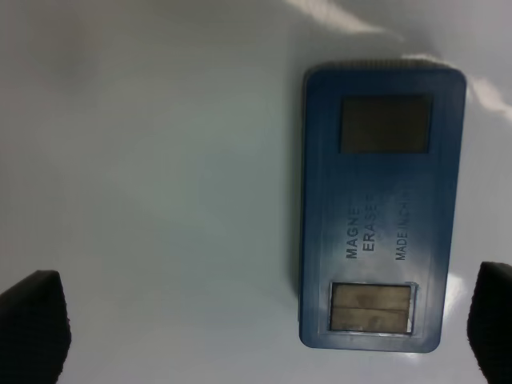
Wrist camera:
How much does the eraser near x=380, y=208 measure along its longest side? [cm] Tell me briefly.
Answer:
The estimated length of the eraser near x=380, y=208 is 11.2 cm.
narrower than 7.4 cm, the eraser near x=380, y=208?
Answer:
Yes
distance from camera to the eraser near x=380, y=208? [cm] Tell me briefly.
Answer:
The camera is separated from the eraser near x=380, y=208 by 17.7 cm.
